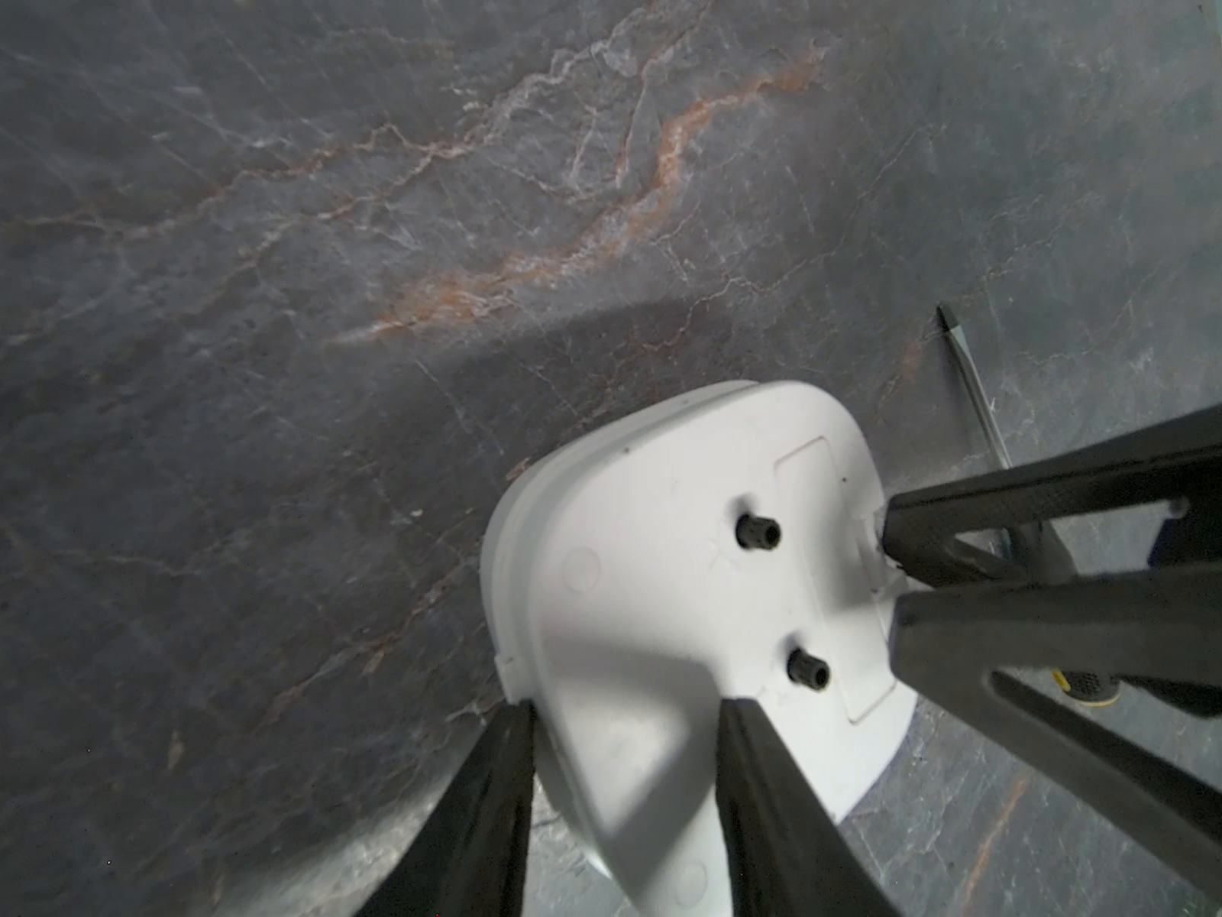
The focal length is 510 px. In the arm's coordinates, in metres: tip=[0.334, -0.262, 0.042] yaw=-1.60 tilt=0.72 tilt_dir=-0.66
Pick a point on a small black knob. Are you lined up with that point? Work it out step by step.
Small black knob: pixel (760, 533)
Going straight down, the gripper lands at: (617, 734)
Gap right in the image ≈ 0.027 m
Gap up in the image ≈ 0.034 m
Image right, in the arm's axes = (cos(yaw), sin(yaw)) = (cos(-1.60), sin(-1.60)) = (-0.029, -1.000)
Image up, in the arm's axes = (-sin(yaw), cos(yaw)) = (1.000, -0.029)
Move = gap right · image right + gap up · image up = 0.027 · (-0.029, -1.000) + 0.034 · (1.000, -0.029) = (0.033, -0.028) m
New position = tip + move = (0.334, -0.262) + (0.033, -0.028) = (0.367, -0.290) m
Distance to move = √(0.033² + (-0.028)²) = 0.043 m
Lined up (within 0.02 m)? 0.043 ≥ 0.02, so no
